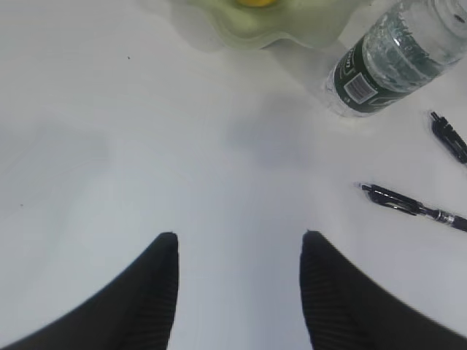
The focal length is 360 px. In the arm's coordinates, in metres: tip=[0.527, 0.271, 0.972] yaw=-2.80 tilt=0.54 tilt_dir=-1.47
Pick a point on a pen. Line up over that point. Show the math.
Pen: at (378, 195)
Spot straight below the gripper: (204, 232)
Error right in the image ≈ 0.162 m
Error up in the image ≈ 0.037 m
Image right, in the arm's axes = (cos(yaw), sin(yaw)) = (cos(-2.80), sin(-2.80)) = (-0.942, -0.335)
Image up, in the arm's axes = (-sin(yaw), cos(yaw)) = (0.335, -0.942)
Move = error right · image right + error up · image up = 0.162 · (-0.942, -0.335) + 0.037 · (0.335, -0.942) = (-0.140, -0.089) m
Target = tip + move = (0.527, 0.271) + (-0.140, -0.089) = (0.387, 0.182) m
Length of the move = √((-0.140)² + (-0.089)²) = 0.166 m
Lined up already (within 0.02 m)? 0.166 ≥ 0.02, so no
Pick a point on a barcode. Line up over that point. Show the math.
Barcode: at (360, 91)
Spot straight below the gripper: (204, 232)
Error right in the image ≈ 0.121 m
Error up in the image ≈ 0.117 m
Image right, in the arm's axes = (cos(yaw), sin(yaw)) = (cos(-2.80), sin(-2.80)) = (-0.942, -0.335)
Image up, in the arm's axes = (-sin(yaw), cos(yaw)) = (0.335, -0.942)
Move = error right · image right + error up · image up = 0.121 · (-0.942, -0.335) + 0.117 · (0.335, -0.942) = (-0.075, -0.151) m
Target = tip + move = (0.527, 0.271) + (-0.075, -0.151) = (0.452, 0.120) m
Length of the move = √((-0.075)² + (-0.151)²) = 0.169 m
Lined up already (within 0.02 m)? 0.169 ≥ 0.02, so no
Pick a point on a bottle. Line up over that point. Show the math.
Bottle: at (416, 41)
Spot straight below the gripper: (204, 232)
Error right in the image ≈ 0.123 m
Error up in the image ≈ 0.125 m
Image right, in the arm's axes = (cos(yaw), sin(yaw)) = (cos(-2.80), sin(-2.80)) = (-0.942, -0.335)
Image up, in the arm's axes = (-sin(yaw), cos(yaw)) = (0.335, -0.942)
Move = error right · image right + error up · image up = 0.123 · (-0.942, -0.335) + 0.125 · (0.335, -0.942) = (-0.074, -0.159) m
Target = tip + move = (0.527, 0.271) + (-0.074, -0.159) = (0.453, 0.112) m
Length of the move = √((-0.074)² + (-0.159)²) = 0.175 m
Lined up already (within 0.02 m)? 0.175 ≥ 0.02, so no
